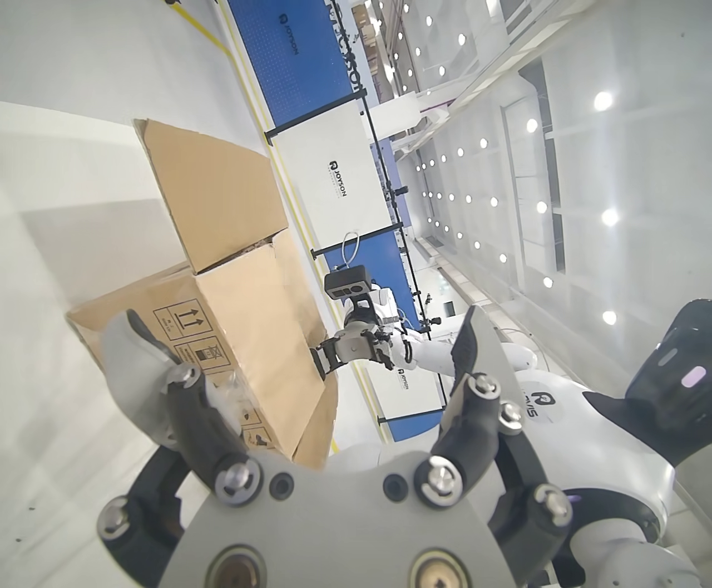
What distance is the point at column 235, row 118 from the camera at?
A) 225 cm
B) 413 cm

A)

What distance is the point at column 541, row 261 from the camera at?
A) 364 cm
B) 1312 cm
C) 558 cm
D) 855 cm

C)

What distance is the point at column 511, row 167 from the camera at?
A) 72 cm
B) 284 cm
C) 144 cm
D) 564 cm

D)

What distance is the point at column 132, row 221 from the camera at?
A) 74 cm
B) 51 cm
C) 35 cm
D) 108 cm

C)

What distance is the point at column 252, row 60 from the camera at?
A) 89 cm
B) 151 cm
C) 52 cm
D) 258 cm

D)

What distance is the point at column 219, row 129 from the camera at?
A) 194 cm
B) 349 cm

A)

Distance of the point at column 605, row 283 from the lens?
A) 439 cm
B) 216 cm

A)

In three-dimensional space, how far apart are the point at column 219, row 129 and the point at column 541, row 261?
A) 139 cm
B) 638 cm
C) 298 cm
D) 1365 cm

B)

